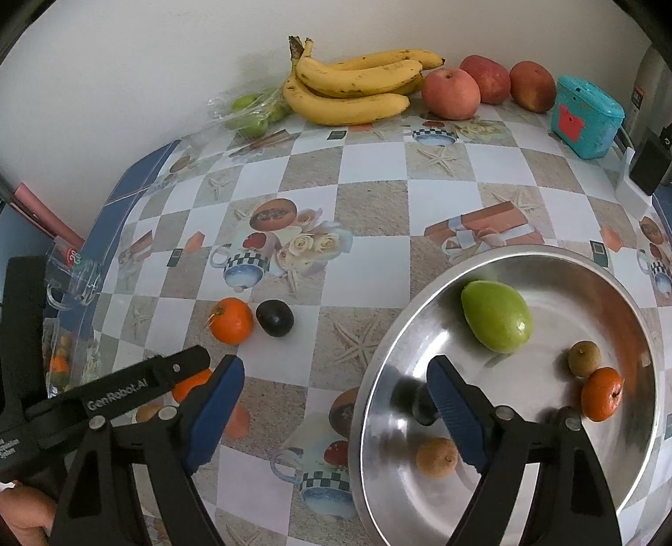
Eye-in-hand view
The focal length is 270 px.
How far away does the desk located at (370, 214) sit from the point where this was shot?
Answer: In this image, the depth of the desk located at (370, 214) is roughly 23.1 cm.
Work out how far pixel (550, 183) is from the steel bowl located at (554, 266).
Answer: The 3D distance between pixel (550, 183) and the steel bowl located at (554, 266) comes to 12.0 cm.
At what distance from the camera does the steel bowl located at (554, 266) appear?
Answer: The steel bowl located at (554, 266) appears at a camera distance of 14.1 cm.
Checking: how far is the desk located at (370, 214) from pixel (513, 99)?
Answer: A string stretched from the desk located at (370, 214) to pixel (513, 99) would measure 31.5 cm.
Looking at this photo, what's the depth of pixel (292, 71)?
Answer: The z-distance from the camera to pixel (292, 71) is 29.7 cm.
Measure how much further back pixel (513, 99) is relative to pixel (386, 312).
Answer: Taking pixel (386, 312) as the reference, pixel (513, 99) is farther away by 8.1 cm.
